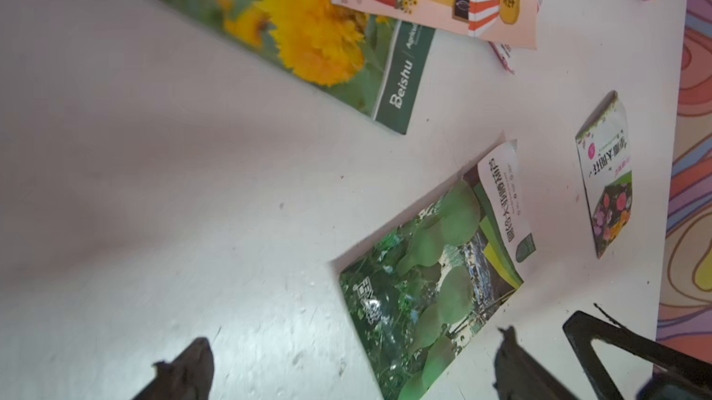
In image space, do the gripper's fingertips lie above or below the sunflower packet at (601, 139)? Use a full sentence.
The gripper's fingertips appear below the sunflower packet at (601, 139) in the photo.
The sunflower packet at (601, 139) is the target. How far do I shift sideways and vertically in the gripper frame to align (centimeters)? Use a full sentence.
The sideways and vertical offset from the gripper's axis to the sunflower packet at (601, 139) is 26.6 centimeters to the right and 2.7 centimeters down.
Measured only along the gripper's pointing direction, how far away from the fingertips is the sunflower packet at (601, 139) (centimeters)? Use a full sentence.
The gripper's remaining advance to be level with the sunflower packet at (601, 139) is 25.0 centimeters.
